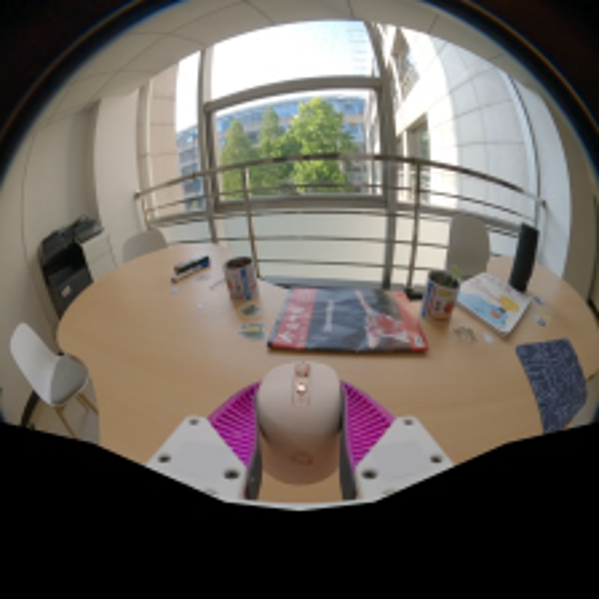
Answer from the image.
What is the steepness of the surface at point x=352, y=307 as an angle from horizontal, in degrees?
1

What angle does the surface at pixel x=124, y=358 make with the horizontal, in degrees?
0

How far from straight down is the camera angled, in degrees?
59

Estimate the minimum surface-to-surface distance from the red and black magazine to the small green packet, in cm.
1.8

